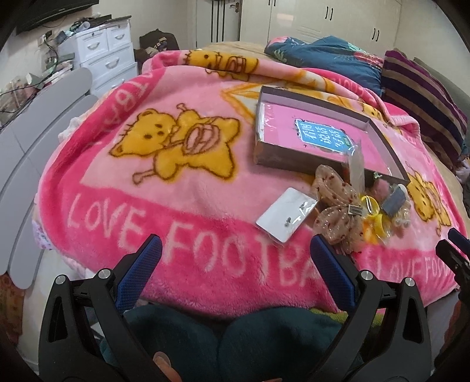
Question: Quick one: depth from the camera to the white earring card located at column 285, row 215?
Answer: It's roughly 18.8 cm from the lens.

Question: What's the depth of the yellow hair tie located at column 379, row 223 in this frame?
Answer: Looks like 19.1 cm.

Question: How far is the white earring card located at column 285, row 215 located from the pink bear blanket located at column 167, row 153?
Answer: 18.5 cm

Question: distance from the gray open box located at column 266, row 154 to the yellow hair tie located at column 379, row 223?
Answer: They're about 19.4 cm apart.

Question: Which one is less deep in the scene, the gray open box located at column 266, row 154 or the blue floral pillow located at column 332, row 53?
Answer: The gray open box is in front.

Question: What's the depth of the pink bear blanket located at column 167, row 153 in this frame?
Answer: It's roughly 25.2 cm from the lens.

